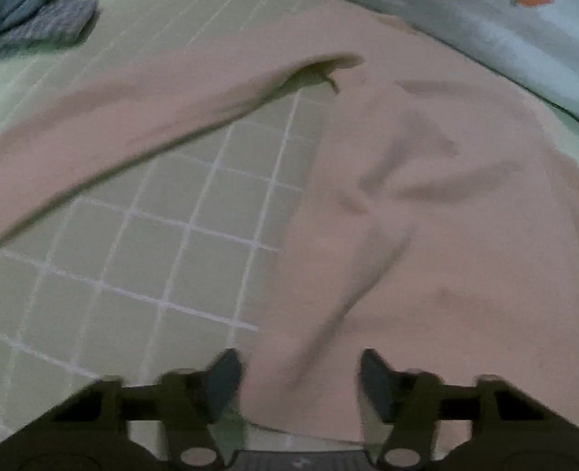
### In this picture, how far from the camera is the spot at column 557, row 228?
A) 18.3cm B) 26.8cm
B

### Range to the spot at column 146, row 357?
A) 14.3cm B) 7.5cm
A

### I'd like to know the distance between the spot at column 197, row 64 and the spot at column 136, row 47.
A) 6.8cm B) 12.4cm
A

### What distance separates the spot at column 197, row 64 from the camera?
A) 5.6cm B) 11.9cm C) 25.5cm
C

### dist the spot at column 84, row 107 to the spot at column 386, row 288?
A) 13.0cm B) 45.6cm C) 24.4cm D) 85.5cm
C

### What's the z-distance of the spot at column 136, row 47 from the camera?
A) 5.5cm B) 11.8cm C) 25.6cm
C

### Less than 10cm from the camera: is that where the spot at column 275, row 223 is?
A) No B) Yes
A

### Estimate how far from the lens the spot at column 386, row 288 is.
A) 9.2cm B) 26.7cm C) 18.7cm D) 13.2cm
C

